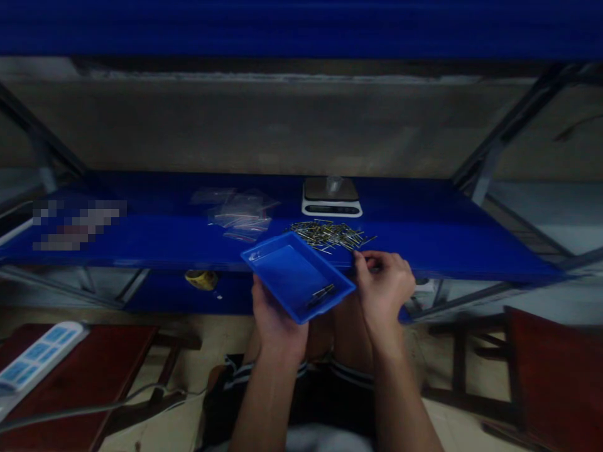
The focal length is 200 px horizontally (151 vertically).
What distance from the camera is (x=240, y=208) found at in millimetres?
449

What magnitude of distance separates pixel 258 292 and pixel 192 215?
53.0 cm

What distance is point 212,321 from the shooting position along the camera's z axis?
3.090 feet

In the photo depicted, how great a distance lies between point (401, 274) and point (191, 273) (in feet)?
2.409

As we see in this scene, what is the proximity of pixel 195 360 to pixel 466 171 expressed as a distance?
1245mm

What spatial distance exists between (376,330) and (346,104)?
2.445 feet

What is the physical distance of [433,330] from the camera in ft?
2.915

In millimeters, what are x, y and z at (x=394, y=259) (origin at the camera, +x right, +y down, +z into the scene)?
(141, 69, 316)

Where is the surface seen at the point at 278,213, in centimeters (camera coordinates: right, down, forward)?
(-5.4, -3.7, 44.7)

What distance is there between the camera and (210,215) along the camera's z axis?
43.3cm

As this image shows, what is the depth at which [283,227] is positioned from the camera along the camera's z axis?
41.5 centimetres

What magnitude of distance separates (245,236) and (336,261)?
0.595 feet

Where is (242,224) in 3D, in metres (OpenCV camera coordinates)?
(-0.122, -0.004, 0.408)

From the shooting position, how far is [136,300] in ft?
3.054

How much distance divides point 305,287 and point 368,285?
0.303 ft

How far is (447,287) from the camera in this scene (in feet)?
2.098

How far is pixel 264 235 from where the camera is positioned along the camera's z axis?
392mm

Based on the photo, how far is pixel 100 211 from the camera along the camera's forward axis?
0.417 meters
